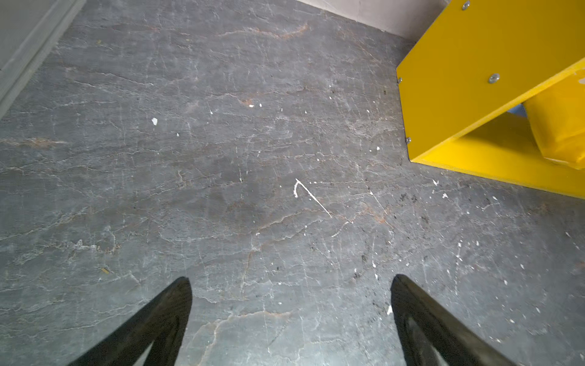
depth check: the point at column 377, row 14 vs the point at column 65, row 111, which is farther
The point at column 377, row 14
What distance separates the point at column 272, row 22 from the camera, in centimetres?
38.4 centimeters
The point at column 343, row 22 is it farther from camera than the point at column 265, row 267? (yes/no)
Yes
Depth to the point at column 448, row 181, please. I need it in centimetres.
35.2 centimeters
